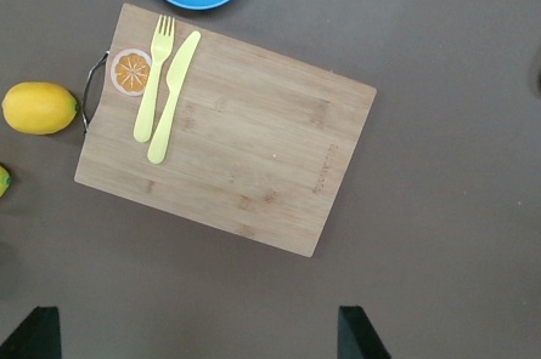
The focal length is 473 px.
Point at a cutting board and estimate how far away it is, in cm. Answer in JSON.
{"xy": [251, 146], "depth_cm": 59.9}
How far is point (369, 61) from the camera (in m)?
0.589
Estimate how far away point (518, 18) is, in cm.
57.6
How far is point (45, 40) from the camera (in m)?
0.591
